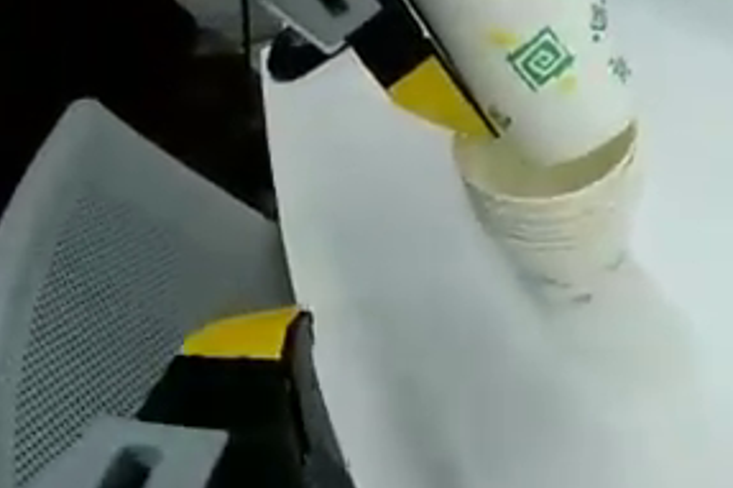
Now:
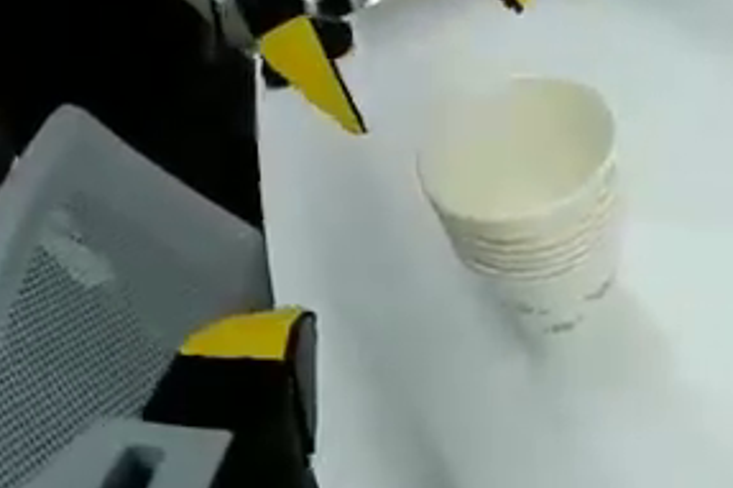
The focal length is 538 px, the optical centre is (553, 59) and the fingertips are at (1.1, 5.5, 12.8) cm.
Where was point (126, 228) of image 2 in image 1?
[144, 218]
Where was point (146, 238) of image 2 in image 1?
[164, 228]
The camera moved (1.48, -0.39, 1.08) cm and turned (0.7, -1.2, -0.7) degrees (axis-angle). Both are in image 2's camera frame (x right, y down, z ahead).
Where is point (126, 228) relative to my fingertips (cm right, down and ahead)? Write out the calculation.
Same point in image 1: (144, 218)
Lens distortion: too large to triangulate
Depth by eye ≈ 21.9 cm
Right of the camera ≈ -23.9 cm
Down from the camera ≈ 9.5 cm
Offset = (right, down, depth) - fingertips = (-23.9, 9.5, 21.9) - (1.1, 5.5, 12.8) = (-25.0, 4.0, 9.1) cm
Would closing now pinch that exact spot? no
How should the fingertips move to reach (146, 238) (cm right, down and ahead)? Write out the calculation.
Same point in image 1: (164, 228)
Lens distortion: too large to triangulate
Depth by eye ≈ 23.0 cm
Right of the camera ≈ -23.3 cm
Down from the camera ≈ 10.3 cm
Offset = (right, down, depth) - fingertips = (-23.3, 10.3, 23.0) - (1.1, 5.5, 12.8) = (-24.4, 4.8, 10.2) cm
Would closing now pinch that exact spot? no
